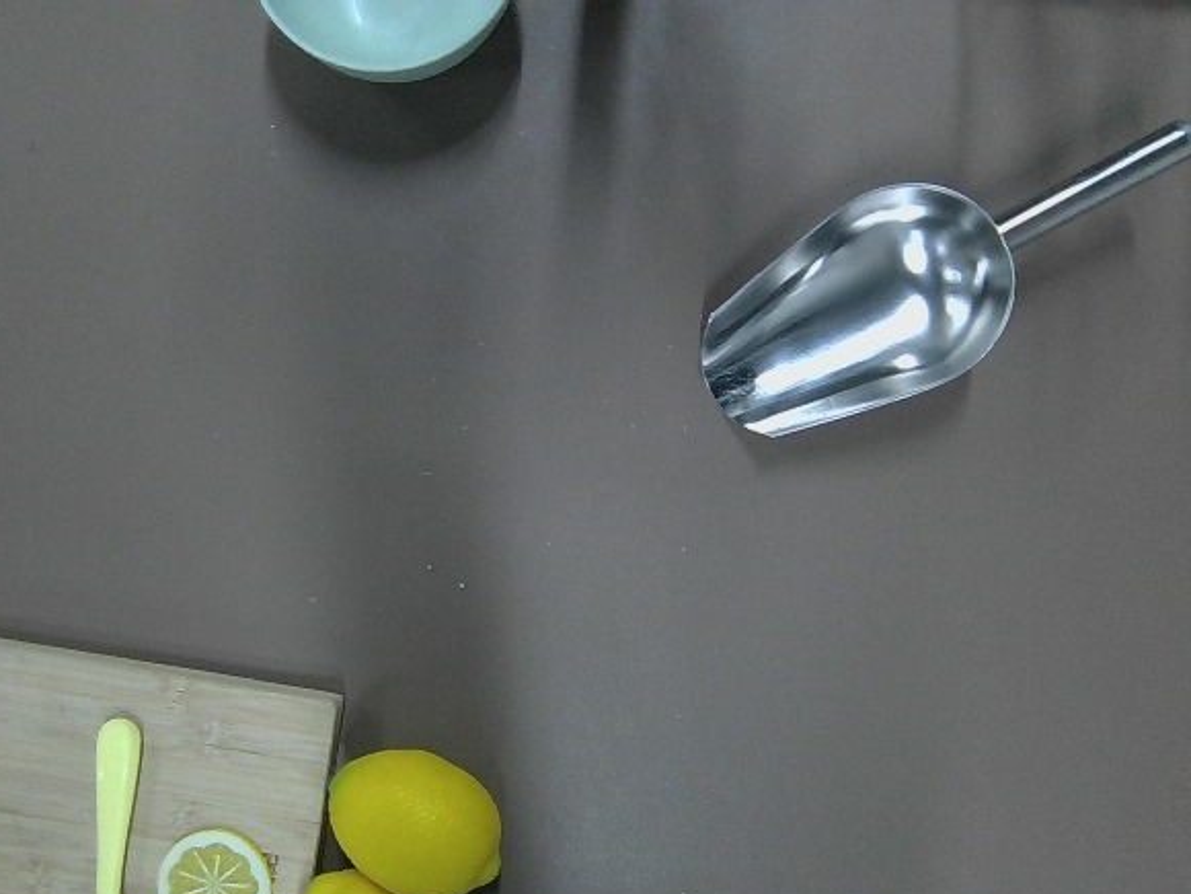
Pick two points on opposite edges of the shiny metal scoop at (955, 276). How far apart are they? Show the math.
Actual size ≈ 8.5 cm
Endpoints: (925, 186), (982, 356)
Apparent size = √((982 - 925)² + (356 - 186)²) = 179 px
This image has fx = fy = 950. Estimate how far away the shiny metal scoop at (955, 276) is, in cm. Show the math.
Distance = focal length × actual size / apparent size = 950 × 8.5 / 179 = 45.1 cm
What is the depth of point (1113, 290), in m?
0.485
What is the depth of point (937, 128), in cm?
49.0
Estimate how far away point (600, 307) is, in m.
0.498
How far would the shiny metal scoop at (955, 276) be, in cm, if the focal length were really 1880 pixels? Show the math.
Distance = focal length × actual size / apparent size = 1880 × 8.5 / 179 = 89.3 cm
